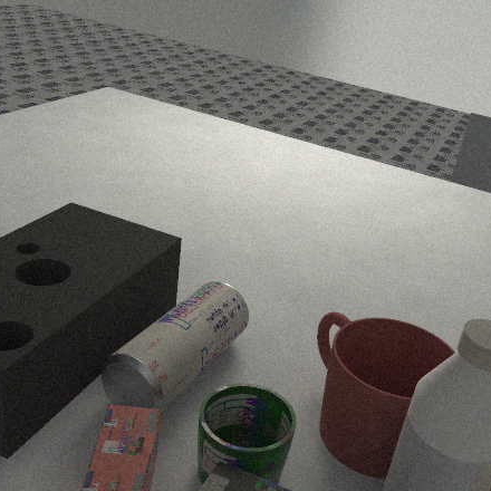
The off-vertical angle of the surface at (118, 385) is 0°.
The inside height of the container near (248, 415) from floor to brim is 47mm.
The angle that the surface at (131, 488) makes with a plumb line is 90°.
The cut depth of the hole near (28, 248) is 9mm.
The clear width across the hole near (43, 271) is 40mm.
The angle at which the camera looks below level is 27°.
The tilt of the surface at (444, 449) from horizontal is 90°.
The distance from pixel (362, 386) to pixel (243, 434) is 97mm.
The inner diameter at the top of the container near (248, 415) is 57mm.
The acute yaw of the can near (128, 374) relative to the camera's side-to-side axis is 61°.
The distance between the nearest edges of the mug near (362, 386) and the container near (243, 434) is 34mm.
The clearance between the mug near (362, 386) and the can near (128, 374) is 62mm.
